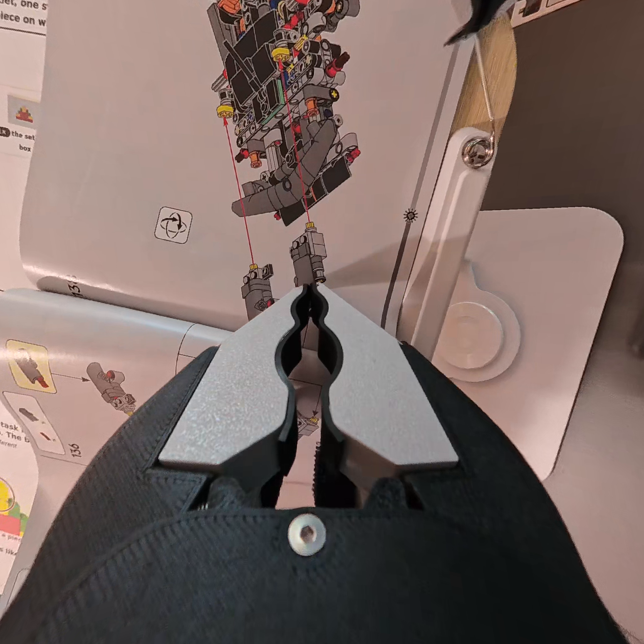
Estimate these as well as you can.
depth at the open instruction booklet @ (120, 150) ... 5 in
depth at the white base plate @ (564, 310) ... 10 in
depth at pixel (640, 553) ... 9 in
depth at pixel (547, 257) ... 10 in
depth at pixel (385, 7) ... 5 in
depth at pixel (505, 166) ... 11 in
